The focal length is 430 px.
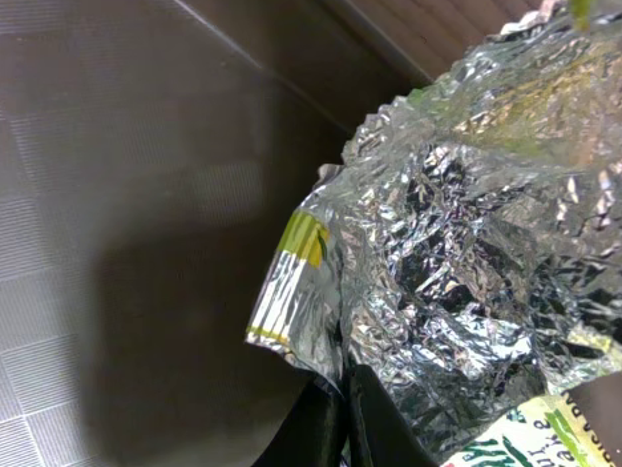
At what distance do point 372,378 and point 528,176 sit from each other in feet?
0.153

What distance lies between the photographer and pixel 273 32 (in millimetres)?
82

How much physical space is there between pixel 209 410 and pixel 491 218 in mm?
70

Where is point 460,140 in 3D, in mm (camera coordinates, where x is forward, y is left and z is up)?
(81, -29, 18)

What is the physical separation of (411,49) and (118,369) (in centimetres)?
8.8

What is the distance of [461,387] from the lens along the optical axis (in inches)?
3.45

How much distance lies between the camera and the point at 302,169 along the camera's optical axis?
0.291ft

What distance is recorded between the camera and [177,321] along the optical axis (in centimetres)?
8.7

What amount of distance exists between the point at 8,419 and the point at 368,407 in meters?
0.065

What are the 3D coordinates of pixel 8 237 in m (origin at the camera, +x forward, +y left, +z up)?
(0.075, 0.051, -0.001)

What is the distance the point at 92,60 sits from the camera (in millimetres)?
74

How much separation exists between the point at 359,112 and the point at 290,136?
0.052 ft

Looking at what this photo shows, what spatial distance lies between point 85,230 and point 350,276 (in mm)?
50

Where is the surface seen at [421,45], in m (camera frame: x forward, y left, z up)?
(0.092, -0.024, 0.041)

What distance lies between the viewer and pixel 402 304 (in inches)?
3.48

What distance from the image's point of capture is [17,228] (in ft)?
0.248

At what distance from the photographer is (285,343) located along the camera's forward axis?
0.247 ft

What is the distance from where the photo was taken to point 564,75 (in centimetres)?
7.1
